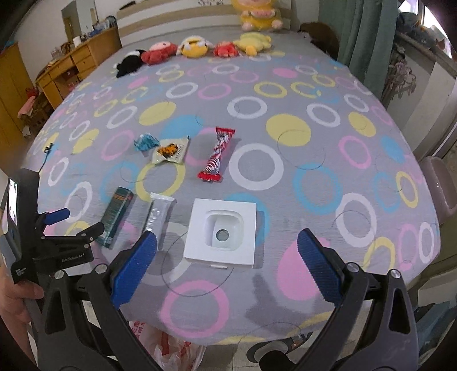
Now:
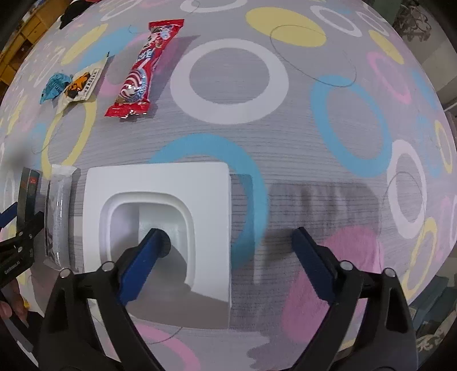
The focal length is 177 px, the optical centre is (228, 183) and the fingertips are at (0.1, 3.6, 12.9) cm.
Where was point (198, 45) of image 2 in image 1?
[241, 146]
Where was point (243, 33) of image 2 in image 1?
[263, 140]
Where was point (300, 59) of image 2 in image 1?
[291, 155]
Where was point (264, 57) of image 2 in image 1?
[272, 156]
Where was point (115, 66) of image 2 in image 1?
[194, 146]
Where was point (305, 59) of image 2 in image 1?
[294, 155]
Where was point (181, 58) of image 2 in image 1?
[233, 153]
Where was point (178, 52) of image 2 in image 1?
[231, 148]
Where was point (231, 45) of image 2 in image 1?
[258, 148]
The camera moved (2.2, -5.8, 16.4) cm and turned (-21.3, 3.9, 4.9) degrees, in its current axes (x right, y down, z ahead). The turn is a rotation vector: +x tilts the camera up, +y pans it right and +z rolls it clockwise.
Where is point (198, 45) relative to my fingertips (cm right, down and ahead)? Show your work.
Match in image 1: (241, 146)
Lens distortion: too large to triangulate
Estimated depth ≈ 13.8 cm
Right of the camera ≈ -3.1 cm
Down from the camera ≈ -14.2 cm
Offset = (right, down, depth) - fingertips = (-3.1, -14.2, 13.8) - (0.1, 3.6, 12.9) = (-3.2, -17.8, 0.9) cm
Between the fingers? no
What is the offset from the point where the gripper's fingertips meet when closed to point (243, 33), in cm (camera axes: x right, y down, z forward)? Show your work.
Match in image 1: (263, 140)
Lens distortion: too large to triangulate
Estimated depth ≈ 14.1 cm
Right of the camera ≈ 1.6 cm
Down from the camera ≈ -16.5 cm
Offset = (right, down, depth) - fingertips = (1.6, -16.5, 14.1) - (0.1, 3.6, 12.9) = (1.5, -20.1, 1.2) cm
Between the fingers? no
